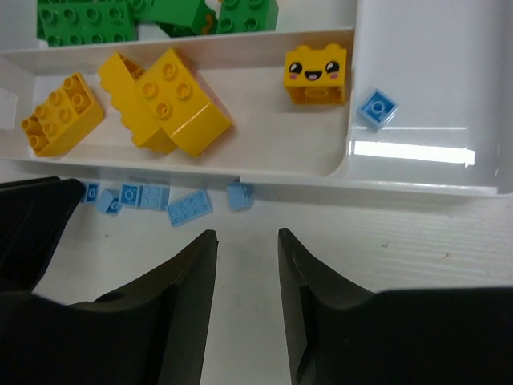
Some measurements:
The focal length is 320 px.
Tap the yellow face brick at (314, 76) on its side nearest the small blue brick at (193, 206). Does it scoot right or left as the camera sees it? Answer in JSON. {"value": "right"}
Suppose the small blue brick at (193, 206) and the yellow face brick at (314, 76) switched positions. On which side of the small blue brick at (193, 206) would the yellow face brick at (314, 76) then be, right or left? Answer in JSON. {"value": "left"}
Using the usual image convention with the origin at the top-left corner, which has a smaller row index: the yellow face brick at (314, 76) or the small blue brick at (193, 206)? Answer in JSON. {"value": "the yellow face brick"}
